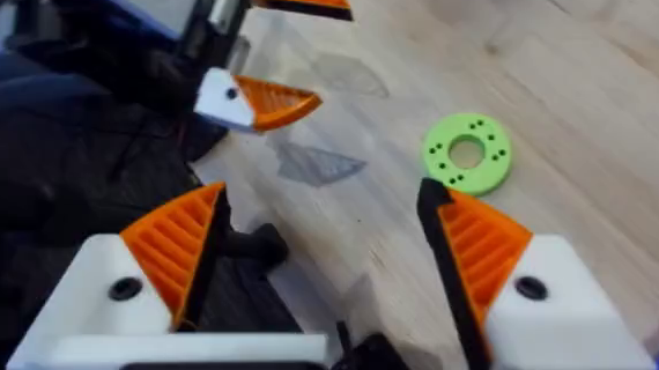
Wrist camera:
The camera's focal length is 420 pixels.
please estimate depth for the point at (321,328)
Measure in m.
about 0.459 m
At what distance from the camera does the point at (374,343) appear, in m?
about 0.435 m
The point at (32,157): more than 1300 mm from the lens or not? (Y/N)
Y
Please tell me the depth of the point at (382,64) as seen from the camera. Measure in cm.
about 50.6 cm
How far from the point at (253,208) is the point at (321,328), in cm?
about 15.9 cm
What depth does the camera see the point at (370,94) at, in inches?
about 19.7 in
